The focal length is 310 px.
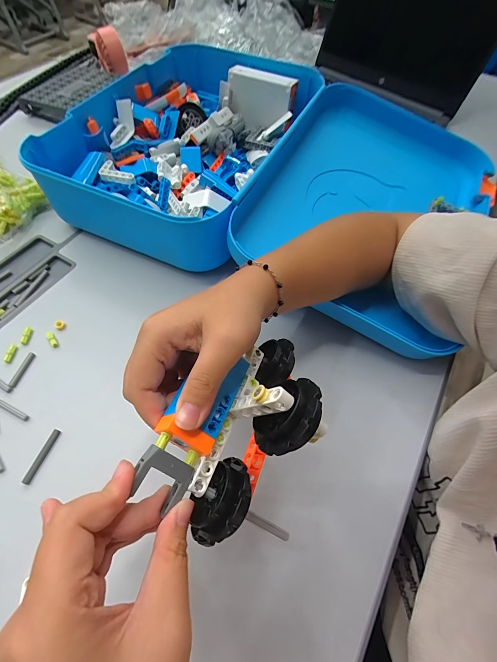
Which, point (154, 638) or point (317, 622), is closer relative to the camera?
point (154, 638)

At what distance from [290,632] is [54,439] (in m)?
0.26

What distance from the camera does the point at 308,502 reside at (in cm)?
26.8

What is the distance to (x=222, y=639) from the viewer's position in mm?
215

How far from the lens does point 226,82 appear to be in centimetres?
51.7

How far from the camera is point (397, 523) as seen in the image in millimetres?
258

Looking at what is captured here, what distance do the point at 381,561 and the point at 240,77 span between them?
2.133 feet

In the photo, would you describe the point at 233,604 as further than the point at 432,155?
No

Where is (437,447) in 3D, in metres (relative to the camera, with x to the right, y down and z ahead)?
(0.169, 0.106, 0.276)

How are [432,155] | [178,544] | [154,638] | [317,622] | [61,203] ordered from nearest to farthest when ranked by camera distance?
1. [154,638]
2. [178,544]
3. [317,622]
4. [61,203]
5. [432,155]

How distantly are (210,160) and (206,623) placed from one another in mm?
566

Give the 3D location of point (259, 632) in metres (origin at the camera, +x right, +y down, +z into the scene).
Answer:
(0.008, 0.226, 0.220)

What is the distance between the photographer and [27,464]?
26.7 centimetres

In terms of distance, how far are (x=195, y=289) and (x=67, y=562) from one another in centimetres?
31.0

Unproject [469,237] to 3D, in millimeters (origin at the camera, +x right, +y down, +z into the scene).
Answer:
(185, -77, 266)

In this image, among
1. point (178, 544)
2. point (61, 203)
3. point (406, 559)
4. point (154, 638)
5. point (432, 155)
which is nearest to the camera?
point (154, 638)

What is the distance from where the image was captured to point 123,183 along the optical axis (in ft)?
1.35

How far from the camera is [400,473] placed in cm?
27.8

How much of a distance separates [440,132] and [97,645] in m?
0.67

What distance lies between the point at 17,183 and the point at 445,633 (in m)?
0.65

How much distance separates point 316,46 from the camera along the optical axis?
0.75 meters

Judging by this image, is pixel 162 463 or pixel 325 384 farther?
pixel 325 384

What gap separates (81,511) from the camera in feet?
0.42
